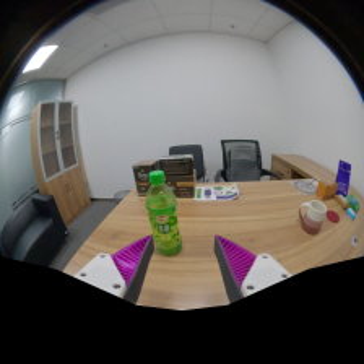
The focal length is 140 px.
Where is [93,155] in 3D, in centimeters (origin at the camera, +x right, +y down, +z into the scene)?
(-143.9, -41.8, 192.7)

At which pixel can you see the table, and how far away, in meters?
(195, 269), 0.265 meters

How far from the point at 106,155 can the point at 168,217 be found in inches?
80.25

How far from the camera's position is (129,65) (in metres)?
1.39

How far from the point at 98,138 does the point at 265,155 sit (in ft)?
7.92

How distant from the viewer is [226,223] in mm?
406

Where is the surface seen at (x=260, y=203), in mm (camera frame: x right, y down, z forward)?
(296, 86, 478)

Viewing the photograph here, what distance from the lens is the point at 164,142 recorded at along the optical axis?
68.55 inches

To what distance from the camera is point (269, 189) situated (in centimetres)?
57.8

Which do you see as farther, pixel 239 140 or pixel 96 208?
pixel 96 208

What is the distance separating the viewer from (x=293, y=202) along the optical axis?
0.44m

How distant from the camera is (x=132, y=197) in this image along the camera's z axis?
2.057 feet

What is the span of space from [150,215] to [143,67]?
2.02m

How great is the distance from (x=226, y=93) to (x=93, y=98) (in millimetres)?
1968

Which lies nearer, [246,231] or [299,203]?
[246,231]

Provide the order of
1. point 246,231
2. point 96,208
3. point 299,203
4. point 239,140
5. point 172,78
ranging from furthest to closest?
point 96,208 → point 172,78 → point 239,140 → point 299,203 → point 246,231

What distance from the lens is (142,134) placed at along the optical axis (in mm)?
1737

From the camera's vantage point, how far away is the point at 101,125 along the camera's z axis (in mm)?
1751
